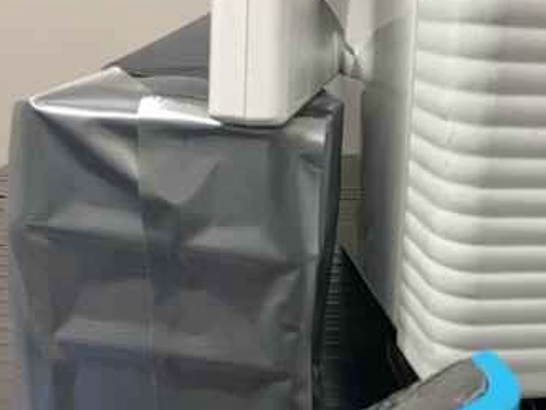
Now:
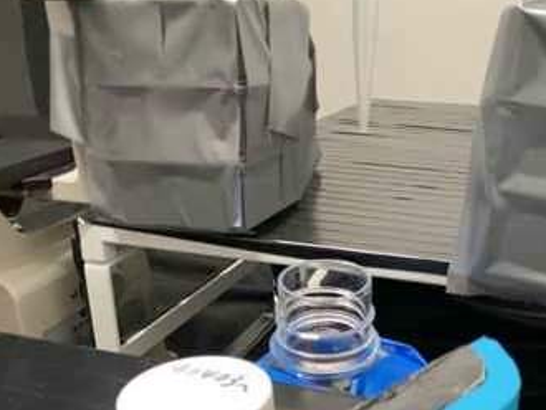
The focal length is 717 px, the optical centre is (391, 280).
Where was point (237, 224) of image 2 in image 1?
out of view
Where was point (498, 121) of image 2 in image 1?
[35, 252]
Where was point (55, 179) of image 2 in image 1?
out of view
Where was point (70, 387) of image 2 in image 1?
out of view
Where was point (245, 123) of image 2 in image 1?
out of view
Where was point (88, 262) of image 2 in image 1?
out of view
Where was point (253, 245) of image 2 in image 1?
out of view
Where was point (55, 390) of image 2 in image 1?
out of view
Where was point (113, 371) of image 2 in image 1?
out of view
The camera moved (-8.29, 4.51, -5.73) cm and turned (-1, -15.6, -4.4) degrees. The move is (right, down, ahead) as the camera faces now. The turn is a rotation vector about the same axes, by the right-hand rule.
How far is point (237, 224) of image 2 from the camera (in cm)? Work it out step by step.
Match in image 1: out of view, so can't triangulate
Depth ≈ 36.1 cm
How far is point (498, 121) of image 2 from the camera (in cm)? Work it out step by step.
Match in image 1: (35, 252)
Lens distortion: small
Corrected for the turn = (35, 252) rotated by (1, 15.6, 4.4) degrees = (257, 225)
Disparity in x = 257 − 498 = -241 px
Pixels from centre = 257 − 391 = -134 px
Depth = (focal length × move right − pixels from centre × move ahead) ÷ disparity = (717 × (-8.29) − (-134) × (-5.73)) ÷ (-241) = (-5943.93 − 767.82) ÷ (-241) = -6711.75 ÷ (-241) = 27.8 cm
